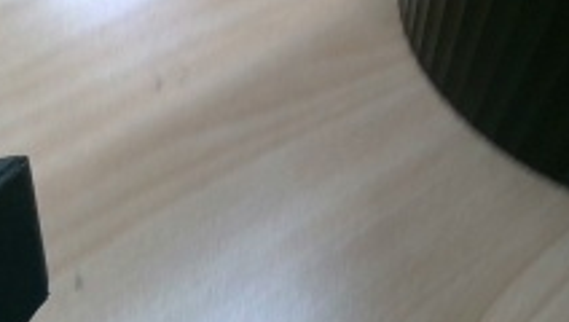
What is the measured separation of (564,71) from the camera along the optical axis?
0.158 m

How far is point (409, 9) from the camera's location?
22.1 centimetres

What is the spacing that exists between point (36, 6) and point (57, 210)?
100 mm

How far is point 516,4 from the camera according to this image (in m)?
0.160

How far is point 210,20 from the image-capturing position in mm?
238

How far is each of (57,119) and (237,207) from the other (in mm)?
76

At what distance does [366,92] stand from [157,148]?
0.257ft

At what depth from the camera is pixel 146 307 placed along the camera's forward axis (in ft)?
0.566

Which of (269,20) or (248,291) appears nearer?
(248,291)

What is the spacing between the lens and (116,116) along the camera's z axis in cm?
21.2

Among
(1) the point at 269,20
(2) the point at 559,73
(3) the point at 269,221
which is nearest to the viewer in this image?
(2) the point at 559,73

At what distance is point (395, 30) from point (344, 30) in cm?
2.0

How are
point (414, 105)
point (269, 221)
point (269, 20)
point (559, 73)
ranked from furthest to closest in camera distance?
point (269, 20), point (414, 105), point (269, 221), point (559, 73)

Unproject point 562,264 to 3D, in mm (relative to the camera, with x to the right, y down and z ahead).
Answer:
(86, 32, 178)

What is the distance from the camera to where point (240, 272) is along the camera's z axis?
0.178 metres

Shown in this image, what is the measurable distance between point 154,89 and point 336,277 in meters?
0.099

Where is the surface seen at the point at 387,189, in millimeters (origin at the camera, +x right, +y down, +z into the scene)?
(34, 9, 193)

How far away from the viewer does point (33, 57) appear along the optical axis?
22.8 cm

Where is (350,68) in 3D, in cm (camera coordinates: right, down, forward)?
(2.5, -3.5, 22.3)

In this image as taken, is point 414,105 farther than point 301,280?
Yes

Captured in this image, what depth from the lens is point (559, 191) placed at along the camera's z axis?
19.1 centimetres

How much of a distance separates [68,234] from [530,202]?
0.150m
